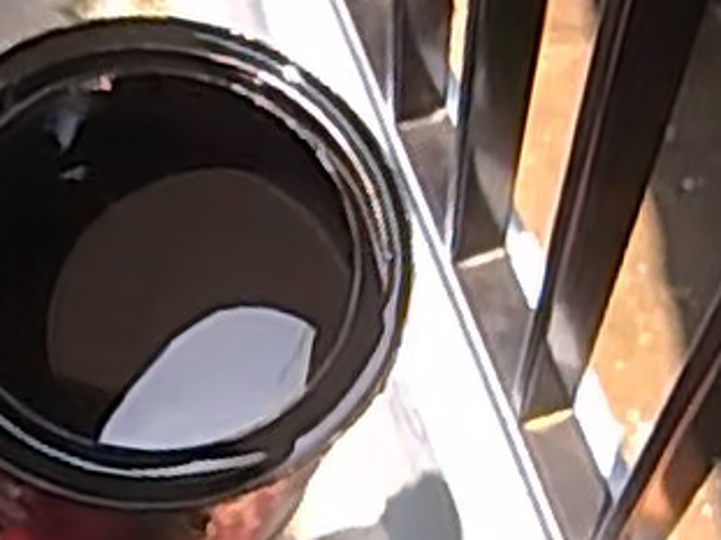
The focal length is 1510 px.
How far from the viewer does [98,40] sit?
0.32 meters

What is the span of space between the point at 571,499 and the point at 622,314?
0.62m

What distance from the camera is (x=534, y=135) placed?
5.078 ft

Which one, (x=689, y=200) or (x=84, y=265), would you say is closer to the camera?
(x=84, y=265)

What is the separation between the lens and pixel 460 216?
2.835 feet

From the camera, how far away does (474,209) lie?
870 mm

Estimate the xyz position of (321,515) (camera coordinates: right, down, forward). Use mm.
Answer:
(-37, 237, 1463)

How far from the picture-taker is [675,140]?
1504 mm

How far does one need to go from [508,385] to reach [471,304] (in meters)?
0.06

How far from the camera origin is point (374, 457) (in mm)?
1425

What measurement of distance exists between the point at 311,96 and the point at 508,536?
24.01 inches

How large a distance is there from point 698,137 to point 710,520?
1.281 ft

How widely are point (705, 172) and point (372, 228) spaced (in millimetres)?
1227

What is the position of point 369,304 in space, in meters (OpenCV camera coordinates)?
(0.002, 0.007, 0.315)

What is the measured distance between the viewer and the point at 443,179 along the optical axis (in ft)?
2.85

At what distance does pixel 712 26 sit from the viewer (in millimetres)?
1541

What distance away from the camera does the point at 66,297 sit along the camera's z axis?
39.2cm

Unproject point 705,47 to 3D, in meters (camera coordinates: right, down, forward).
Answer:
(0.356, -0.229, 1.526)

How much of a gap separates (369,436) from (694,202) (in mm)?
405
